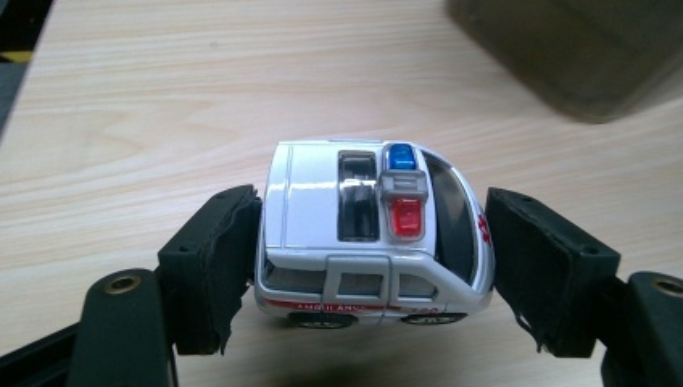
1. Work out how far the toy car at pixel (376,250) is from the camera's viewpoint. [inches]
2.7 inches
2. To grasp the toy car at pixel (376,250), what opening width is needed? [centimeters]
5.1 centimeters
